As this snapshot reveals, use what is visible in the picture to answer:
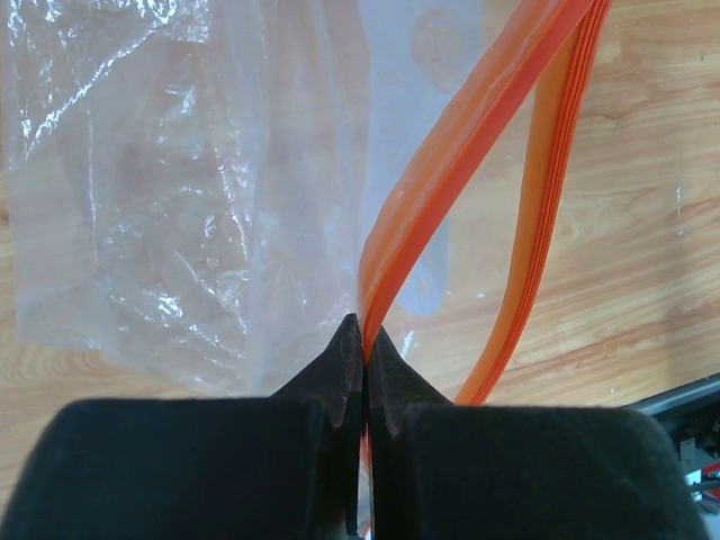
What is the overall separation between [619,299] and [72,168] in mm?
405

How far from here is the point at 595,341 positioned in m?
0.366

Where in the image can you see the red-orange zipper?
[450, 156]

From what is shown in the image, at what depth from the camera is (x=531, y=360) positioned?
35.5cm

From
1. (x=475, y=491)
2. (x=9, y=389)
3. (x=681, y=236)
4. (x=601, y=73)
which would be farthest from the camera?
(x=681, y=236)

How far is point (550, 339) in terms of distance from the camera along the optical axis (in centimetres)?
35.5

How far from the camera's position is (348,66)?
27.5 centimetres

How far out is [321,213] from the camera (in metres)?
0.290

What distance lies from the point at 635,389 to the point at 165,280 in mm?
396

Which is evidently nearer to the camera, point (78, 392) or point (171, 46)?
point (171, 46)

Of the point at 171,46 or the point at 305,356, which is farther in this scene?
the point at 305,356

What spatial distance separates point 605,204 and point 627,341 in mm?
123

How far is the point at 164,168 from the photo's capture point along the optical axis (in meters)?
0.262

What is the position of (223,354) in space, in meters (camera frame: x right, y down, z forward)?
(-0.096, 0.054, 0.293)

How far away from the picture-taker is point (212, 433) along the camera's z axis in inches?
1.29

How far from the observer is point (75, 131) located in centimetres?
24.7

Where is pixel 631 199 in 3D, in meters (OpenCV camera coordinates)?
(0.211, -0.059, 0.346)

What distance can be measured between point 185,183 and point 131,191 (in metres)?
0.031
